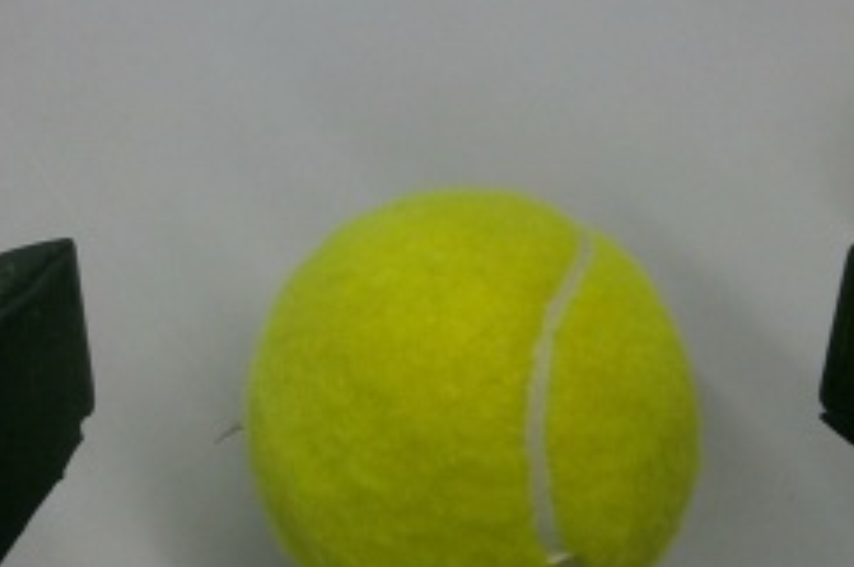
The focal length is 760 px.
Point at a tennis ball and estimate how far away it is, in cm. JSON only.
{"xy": [470, 421], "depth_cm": 8.6}
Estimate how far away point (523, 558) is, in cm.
8.6
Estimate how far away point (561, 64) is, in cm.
19.3
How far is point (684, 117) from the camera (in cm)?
18.4
